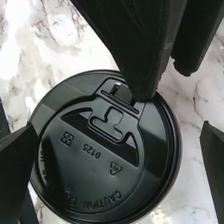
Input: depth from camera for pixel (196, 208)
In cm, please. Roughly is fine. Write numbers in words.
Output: twenty-six centimetres
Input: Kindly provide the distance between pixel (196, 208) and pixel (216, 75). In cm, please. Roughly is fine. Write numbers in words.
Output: twelve centimetres
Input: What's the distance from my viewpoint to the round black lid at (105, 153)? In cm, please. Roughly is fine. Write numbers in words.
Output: sixteen centimetres
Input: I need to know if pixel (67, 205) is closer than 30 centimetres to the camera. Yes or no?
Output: yes
